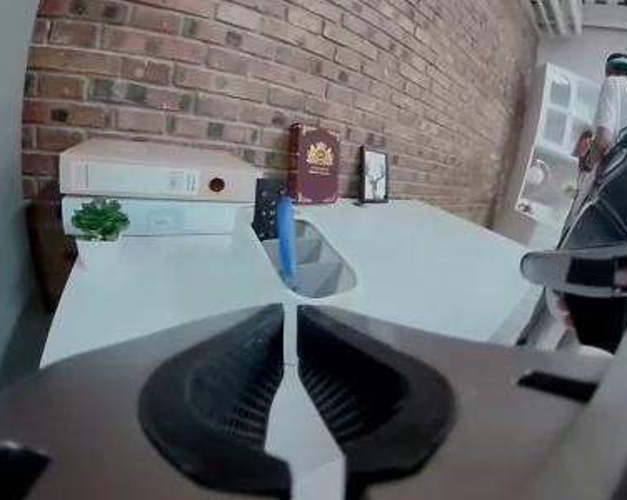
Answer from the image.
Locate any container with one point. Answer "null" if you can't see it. (321, 265)
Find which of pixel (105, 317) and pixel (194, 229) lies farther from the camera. pixel (194, 229)
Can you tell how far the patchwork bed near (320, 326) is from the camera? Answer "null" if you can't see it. null
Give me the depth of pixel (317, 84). 632 mm
